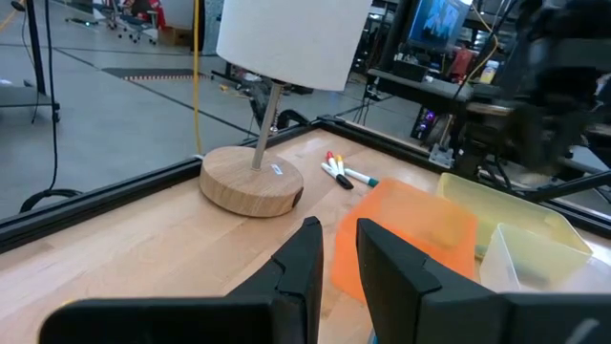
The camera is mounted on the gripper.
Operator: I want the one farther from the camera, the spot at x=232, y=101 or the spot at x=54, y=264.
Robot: The spot at x=232, y=101
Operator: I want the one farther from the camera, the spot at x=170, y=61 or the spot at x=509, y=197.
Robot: The spot at x=170, y=61
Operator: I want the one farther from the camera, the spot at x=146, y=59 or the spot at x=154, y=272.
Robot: The spot at x=146, y=59
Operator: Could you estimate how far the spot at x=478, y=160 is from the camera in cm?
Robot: About 68.1 centimeters
